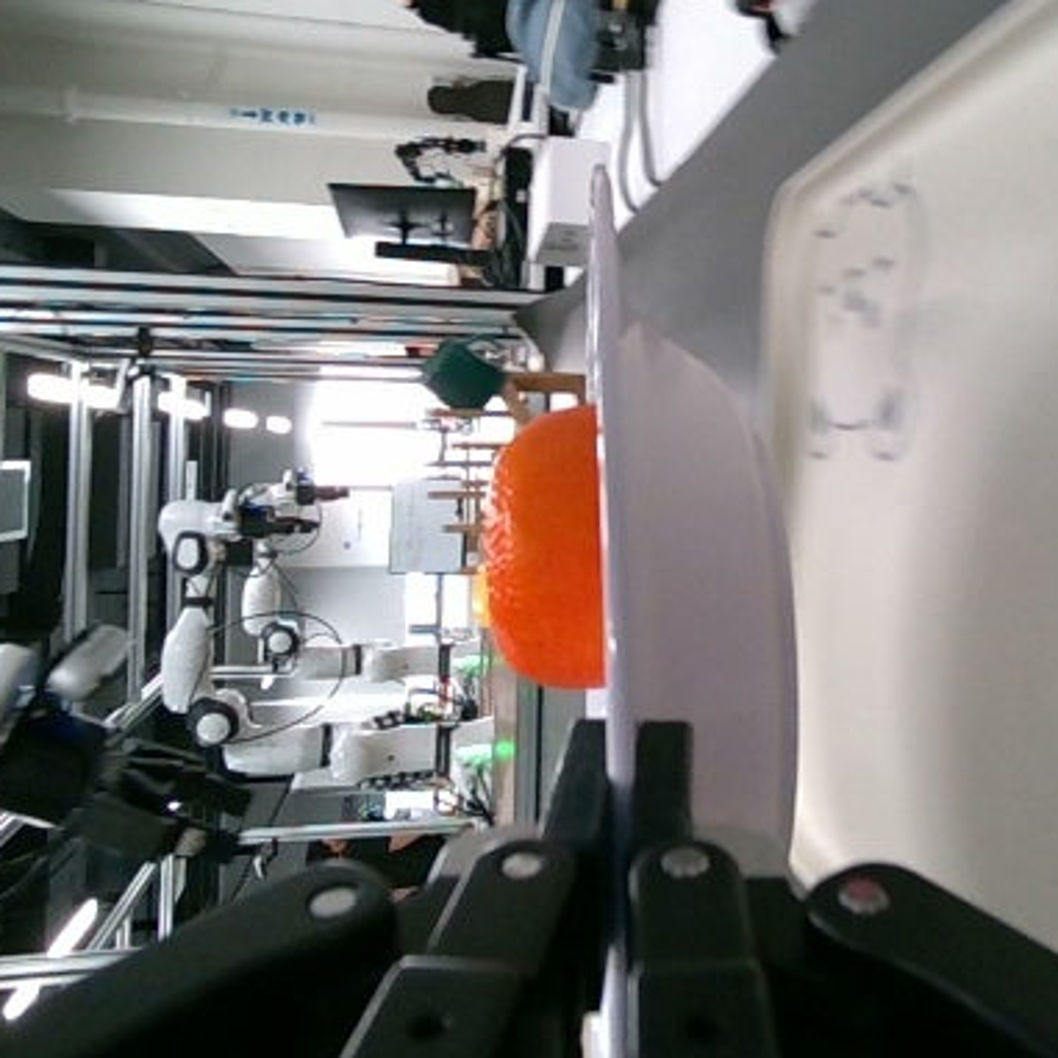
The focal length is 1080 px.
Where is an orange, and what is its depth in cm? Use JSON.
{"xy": [540, 529], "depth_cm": 21.8}
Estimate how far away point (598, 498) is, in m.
0.218
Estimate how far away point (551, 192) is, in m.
1.146
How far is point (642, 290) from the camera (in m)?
0.830
